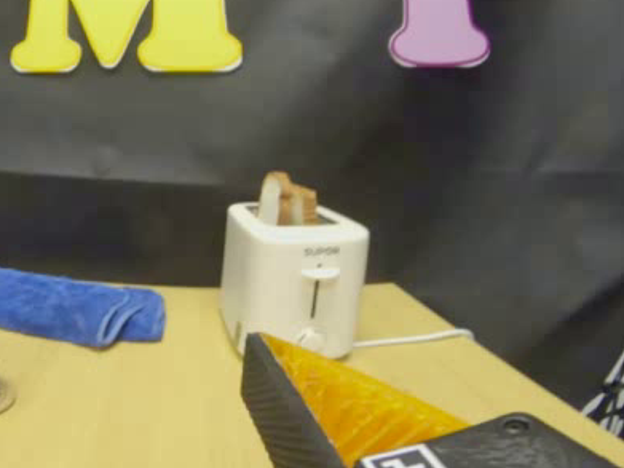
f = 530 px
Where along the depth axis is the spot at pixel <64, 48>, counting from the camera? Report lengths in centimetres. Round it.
about 68 cm
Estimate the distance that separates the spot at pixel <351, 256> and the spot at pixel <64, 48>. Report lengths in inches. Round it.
about 22 in
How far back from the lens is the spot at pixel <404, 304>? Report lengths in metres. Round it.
about 0.75 m
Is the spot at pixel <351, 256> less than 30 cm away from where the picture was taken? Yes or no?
no
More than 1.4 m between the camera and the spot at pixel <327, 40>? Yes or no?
no
